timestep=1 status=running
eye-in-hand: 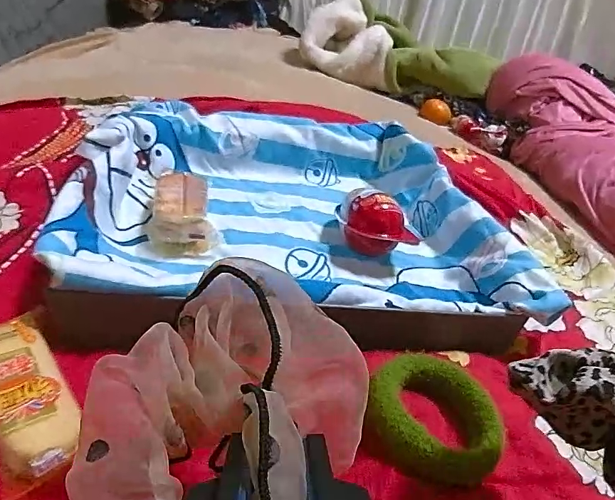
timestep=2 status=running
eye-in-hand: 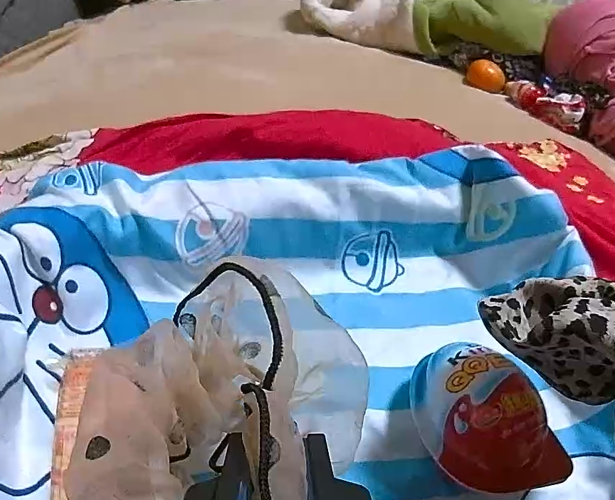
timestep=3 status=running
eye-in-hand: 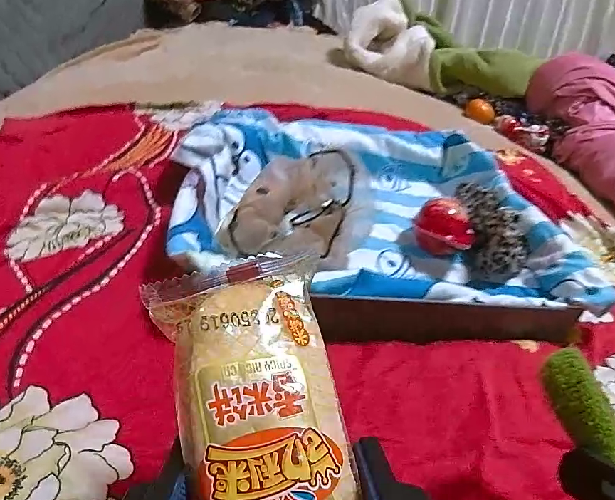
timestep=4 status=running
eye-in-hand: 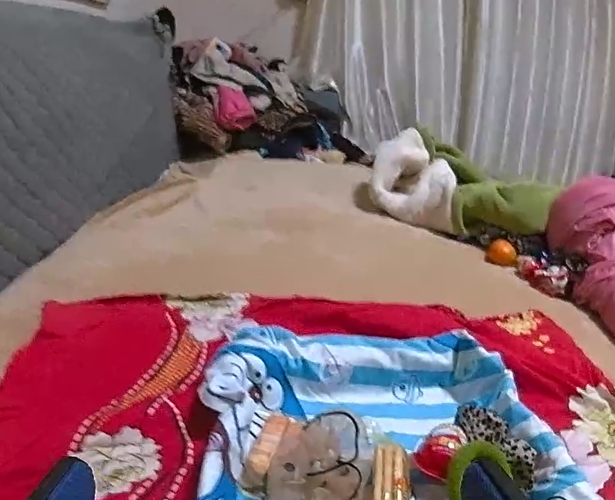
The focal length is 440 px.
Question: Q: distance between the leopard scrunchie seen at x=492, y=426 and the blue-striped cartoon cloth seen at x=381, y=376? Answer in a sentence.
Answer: The vector from the leopard scrunchie seen at x=492, y=426 to the blue-striped cartoon cloth seen at x=381, y=376 has a length of 14.3 cm.

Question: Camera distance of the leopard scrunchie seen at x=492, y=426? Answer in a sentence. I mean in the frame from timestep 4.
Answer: The leopard scrunchie seen at x=492, y=426 is at a depth of 35.4 cm.

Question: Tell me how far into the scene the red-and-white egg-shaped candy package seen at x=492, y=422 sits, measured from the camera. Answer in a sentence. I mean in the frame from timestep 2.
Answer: The range from the camera to the red-and-white egg-shaped candy package seen at x=492, y=422 is 13.0 cm.

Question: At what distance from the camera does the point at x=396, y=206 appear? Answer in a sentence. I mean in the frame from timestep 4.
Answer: Seen from the camera, the point at x=396, y=206 lies at a depth of 111.0 cm.

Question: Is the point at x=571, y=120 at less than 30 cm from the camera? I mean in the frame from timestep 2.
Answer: No.

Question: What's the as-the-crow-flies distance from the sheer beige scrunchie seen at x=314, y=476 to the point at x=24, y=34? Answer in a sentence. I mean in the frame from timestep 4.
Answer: A straight line from the sheer beige scrunchie seen at x=314, y=476 to the point at x=24, y=34 would be 103.0 cm long.

